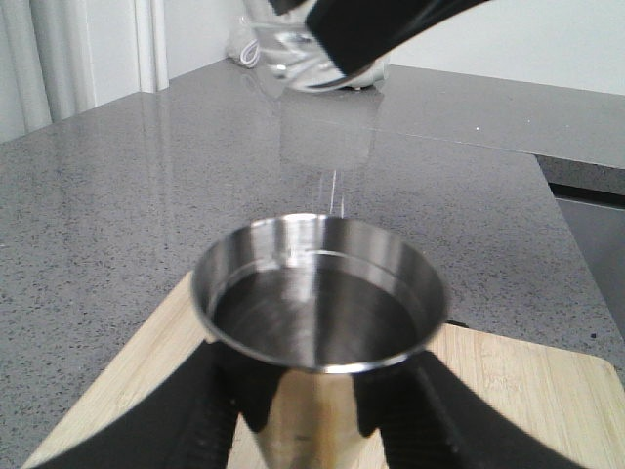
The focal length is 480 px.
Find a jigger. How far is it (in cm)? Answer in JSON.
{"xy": [317, 307], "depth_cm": 10.6}
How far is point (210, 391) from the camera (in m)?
0.074
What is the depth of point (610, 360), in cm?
32.6
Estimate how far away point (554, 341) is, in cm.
33.8
